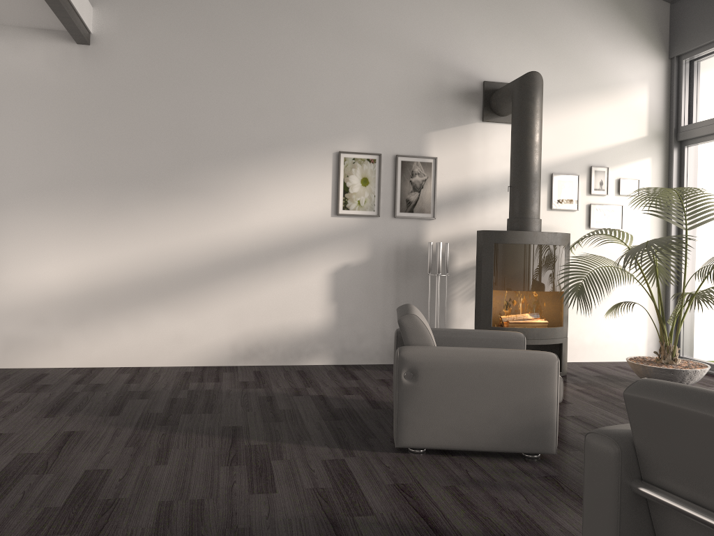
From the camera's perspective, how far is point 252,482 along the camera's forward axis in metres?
2.74

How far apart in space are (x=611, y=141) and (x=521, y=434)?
4002mm

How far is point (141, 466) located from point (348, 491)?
100 cm

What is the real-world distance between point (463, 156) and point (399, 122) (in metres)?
0.69

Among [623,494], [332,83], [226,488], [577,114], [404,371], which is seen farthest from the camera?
[577,114]

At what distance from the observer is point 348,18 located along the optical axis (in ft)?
18.4

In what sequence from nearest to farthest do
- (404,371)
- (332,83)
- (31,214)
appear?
(404,371), (31,214), (332,83)

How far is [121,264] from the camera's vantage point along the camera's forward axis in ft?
17.1

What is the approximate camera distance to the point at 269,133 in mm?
5462

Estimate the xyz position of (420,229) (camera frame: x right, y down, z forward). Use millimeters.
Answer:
(586, -137, 5742)

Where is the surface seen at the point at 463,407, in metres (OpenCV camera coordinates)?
(0.54, 0.83, 3.15)

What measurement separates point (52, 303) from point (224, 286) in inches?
54.9

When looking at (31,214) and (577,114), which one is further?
(577,114)

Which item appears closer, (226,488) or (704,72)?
(226,488)

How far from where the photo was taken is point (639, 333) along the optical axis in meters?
6.21

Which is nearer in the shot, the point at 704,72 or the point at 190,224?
the point at 190,224

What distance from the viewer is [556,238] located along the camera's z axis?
5.26m

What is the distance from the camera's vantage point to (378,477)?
2846 millimetres

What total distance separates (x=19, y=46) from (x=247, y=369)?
3.25 metres

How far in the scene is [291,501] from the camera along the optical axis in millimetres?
2545

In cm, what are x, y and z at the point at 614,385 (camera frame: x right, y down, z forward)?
(209, 115, 501)

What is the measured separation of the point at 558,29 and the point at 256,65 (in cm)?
297

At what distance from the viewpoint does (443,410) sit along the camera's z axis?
3.15 meters
